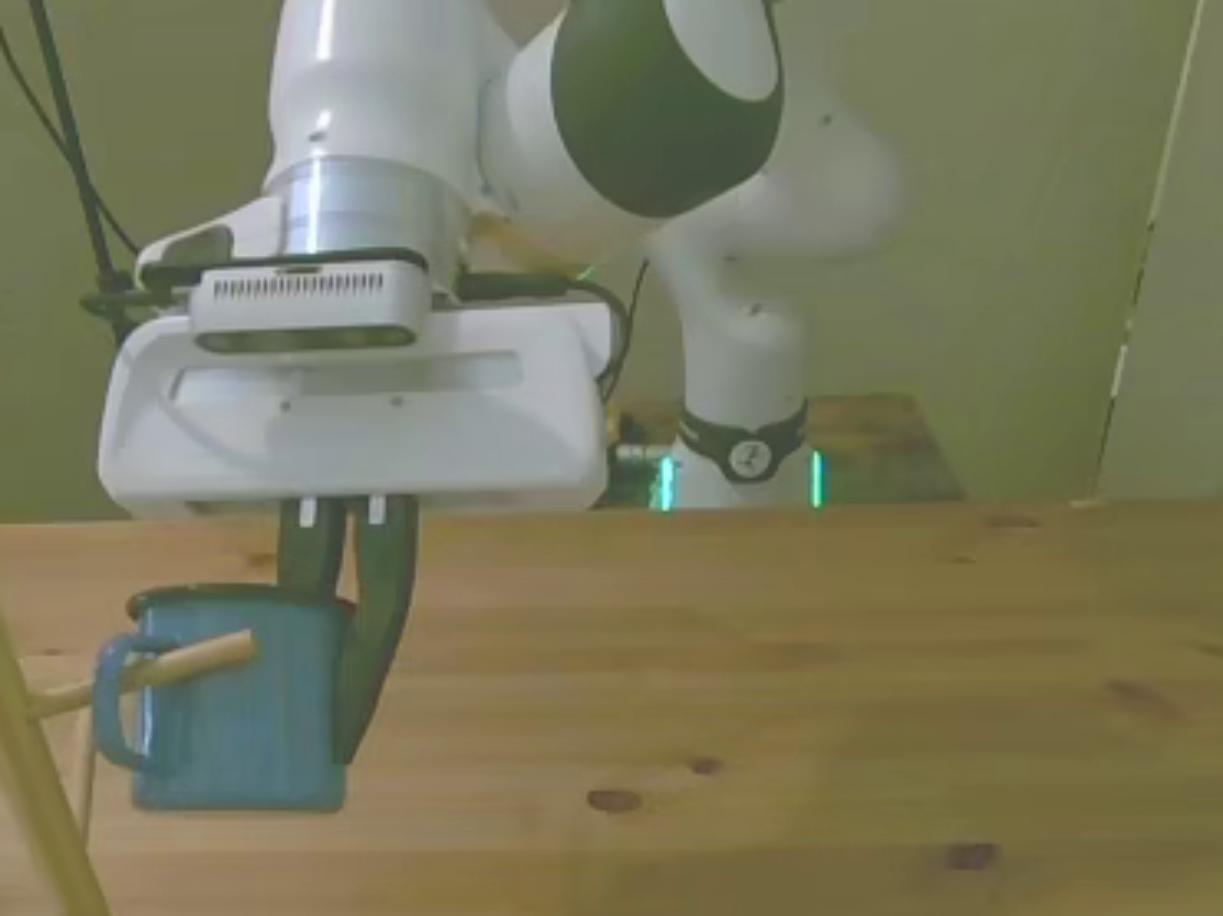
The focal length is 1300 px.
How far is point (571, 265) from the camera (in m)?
0.591
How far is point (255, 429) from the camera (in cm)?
50.5
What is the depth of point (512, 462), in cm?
48.9
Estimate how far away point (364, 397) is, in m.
0.503
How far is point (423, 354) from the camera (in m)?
0.507
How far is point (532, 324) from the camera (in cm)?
50.1
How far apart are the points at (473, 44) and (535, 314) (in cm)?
13.8
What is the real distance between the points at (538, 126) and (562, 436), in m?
0.137
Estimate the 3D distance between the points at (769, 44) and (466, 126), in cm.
12.7
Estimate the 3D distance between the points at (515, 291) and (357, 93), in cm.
9.8
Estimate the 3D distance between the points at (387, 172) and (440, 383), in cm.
8.4
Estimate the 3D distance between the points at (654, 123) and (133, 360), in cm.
22.3
